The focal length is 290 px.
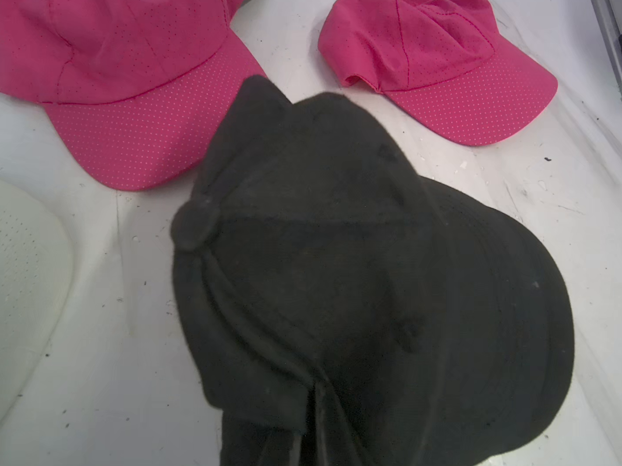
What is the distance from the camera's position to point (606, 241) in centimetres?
25.2

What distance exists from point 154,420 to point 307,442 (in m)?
0.149

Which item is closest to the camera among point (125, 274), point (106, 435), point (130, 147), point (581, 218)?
point (106, 435)

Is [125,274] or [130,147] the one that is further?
[130,147]

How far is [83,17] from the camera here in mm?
232

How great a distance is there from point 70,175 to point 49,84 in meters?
0.074

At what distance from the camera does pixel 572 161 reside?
0.285m

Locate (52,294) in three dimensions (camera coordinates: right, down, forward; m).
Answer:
(-0.168, 0.037, 0.192)

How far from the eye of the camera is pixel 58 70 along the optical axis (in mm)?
240

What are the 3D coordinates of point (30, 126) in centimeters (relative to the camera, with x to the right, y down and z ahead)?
(-23.4, -8.3, 24.7)

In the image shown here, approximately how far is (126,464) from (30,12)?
324mm

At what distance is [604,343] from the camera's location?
21.6 centimetres

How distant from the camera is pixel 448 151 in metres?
0.276

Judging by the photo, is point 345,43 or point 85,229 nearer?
point 85,229

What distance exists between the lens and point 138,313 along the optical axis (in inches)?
7.80

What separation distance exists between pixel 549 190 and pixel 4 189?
43.6 centimetres

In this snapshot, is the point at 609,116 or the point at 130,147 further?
the point at 609,116

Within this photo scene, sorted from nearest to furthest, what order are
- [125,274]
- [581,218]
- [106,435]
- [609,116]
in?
[106,435] → [125,274] → [581,218] → [609,116]

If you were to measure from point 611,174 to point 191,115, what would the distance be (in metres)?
0.391

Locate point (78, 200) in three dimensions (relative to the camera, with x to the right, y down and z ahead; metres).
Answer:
(-0.177, -0.023, 0.226)

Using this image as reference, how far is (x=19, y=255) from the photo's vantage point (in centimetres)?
19.2

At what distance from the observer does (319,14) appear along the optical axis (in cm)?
34.1

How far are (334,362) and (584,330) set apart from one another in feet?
0.791
